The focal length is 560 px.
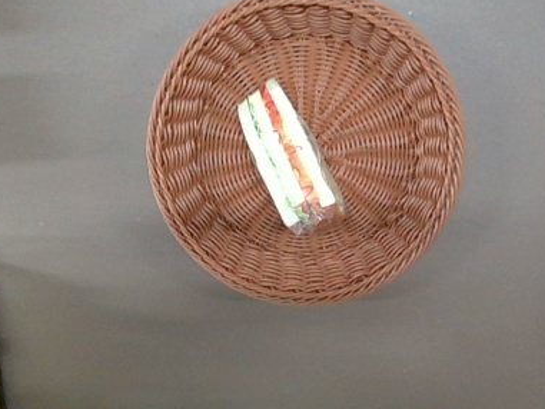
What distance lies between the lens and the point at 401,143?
545 mm

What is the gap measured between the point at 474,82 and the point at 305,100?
169 millimetres

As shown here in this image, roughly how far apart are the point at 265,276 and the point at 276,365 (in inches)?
4.94

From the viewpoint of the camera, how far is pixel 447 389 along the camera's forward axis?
611 mm

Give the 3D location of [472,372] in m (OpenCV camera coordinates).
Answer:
(0.227, 0.190, 0.605)

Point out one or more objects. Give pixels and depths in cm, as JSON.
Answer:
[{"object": "round reddish-brown basket", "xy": [394, 66], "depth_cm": 52.4}, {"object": "sandwich", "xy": [288, 155], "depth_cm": 47.6}]

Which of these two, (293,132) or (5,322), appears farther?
(5,322)

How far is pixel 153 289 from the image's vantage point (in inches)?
24.04

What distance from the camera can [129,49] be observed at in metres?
0.564

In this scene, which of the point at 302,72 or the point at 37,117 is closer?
the point at 302,72

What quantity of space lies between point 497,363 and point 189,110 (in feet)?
1.414

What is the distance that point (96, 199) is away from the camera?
59.5 cm

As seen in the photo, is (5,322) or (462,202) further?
(5,322)

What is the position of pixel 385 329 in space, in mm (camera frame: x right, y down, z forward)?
(125, 139, 602)

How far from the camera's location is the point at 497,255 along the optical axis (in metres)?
0.577

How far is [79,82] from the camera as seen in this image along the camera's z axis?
1.881ft

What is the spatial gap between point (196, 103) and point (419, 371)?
1.237 feet

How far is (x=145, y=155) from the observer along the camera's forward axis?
58.3cm
